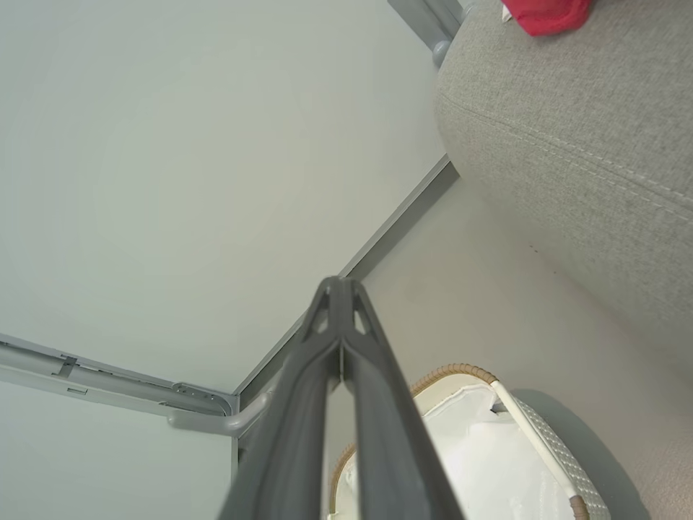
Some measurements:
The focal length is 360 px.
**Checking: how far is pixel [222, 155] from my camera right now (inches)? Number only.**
24.3

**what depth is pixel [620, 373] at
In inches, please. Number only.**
16.5

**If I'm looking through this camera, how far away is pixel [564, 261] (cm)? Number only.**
30.0

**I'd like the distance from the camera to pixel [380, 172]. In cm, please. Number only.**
70.6

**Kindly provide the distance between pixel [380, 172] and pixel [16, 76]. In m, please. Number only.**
0.605

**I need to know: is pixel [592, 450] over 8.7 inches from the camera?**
Yes.

